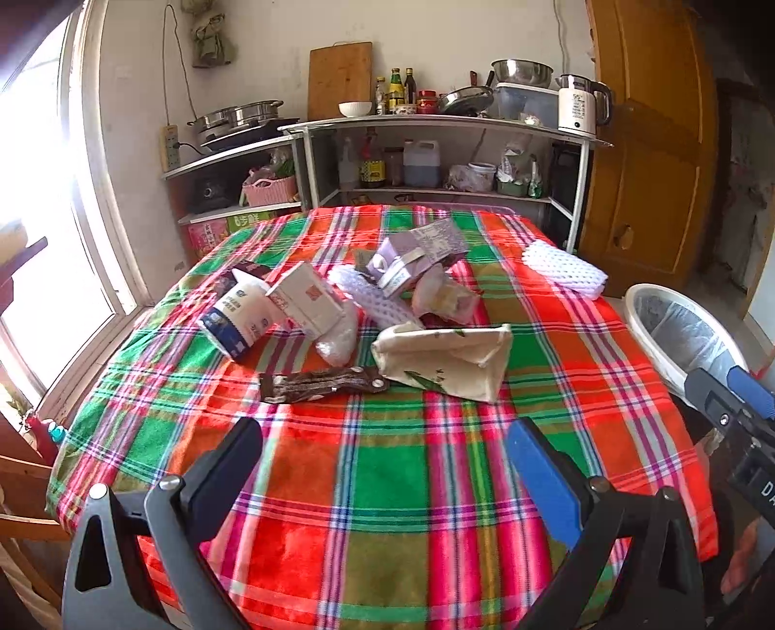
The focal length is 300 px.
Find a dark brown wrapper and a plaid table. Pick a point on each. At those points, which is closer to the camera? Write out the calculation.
Dark brown wrapper: pixel (321, 384), depth ≈ 20.5 cm
Plaid table: pixel (388, 484), depth ≈ 15.4 cm
Compare the depths: 15.4 < 20.5
Closer: plaid table
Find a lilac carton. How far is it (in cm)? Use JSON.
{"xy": [416, 257], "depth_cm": 21.0}
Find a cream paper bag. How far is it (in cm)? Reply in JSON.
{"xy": [448, 360], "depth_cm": 20.5}
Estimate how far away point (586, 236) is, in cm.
102.0
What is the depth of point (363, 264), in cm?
28.3
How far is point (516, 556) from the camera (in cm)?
11.1
